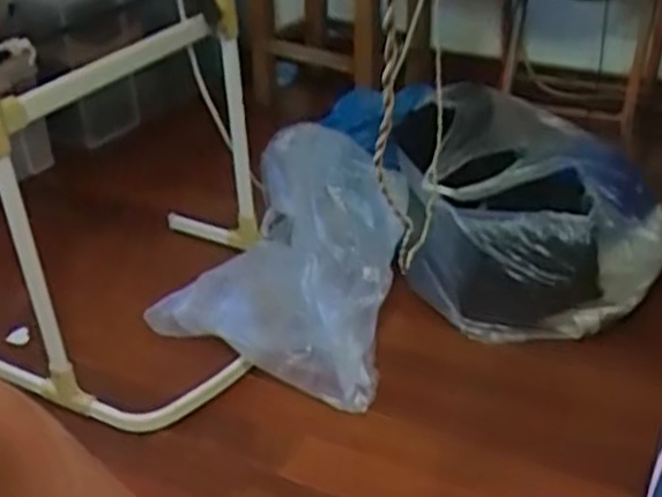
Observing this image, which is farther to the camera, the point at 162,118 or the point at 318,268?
the point at 162,118

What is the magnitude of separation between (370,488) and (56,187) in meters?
1.032

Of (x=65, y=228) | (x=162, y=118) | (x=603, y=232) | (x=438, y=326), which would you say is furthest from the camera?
(x=65, y=228)

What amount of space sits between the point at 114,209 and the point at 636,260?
1025 mm

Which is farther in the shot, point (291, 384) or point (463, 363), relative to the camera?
point (463, 363)

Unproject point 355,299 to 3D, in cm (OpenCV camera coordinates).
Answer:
(3.3, 7.0, 110.6)

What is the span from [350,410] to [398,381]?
5.39 inches

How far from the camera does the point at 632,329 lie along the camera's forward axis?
43.35 inches

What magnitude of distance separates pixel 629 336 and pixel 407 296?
0.327m

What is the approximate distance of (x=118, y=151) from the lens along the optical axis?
1.620 meters

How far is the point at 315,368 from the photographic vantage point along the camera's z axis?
3.526 ft

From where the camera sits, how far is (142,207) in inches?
63.07

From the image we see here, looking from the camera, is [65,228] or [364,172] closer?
[364,172]

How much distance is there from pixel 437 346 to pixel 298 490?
346 mm

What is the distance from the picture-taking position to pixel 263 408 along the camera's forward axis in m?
1.095

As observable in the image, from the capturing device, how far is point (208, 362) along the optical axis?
61.13 inches

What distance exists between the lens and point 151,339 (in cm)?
162.4

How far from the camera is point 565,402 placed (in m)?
1.101

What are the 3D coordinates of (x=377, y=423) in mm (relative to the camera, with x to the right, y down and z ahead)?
(61, 231, 1066)

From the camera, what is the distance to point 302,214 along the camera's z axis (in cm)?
116.1

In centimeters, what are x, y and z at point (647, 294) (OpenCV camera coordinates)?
(43.3, 6.2, 109.9)

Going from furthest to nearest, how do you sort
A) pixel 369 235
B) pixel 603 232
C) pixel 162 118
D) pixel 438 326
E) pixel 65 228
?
pixel 65 228, pixel 162 118, pixel 438 326, pixel 369 235, pixel 603 232

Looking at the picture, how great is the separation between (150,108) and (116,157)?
0.481ft
